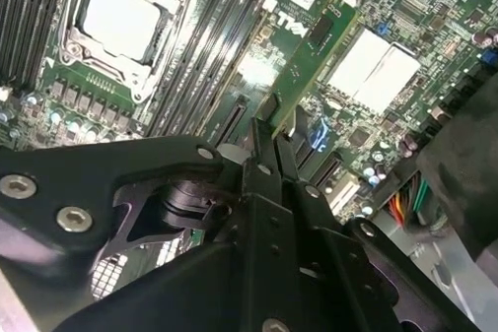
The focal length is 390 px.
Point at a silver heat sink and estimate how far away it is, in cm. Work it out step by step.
Location: (368, 64)
Edges: (355, 101), (393, 43)
Size in the image = sqrt((393 - 355)**2 + (101 - 43)**2) = 69 px
Physical size ~ 4.2 cm
Distance = focal length * physical size / size in the image = 390 * 4.2 / 69 = 23.7 cm
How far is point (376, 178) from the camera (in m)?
0.292
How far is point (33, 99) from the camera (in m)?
0.285
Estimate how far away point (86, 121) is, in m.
0.300
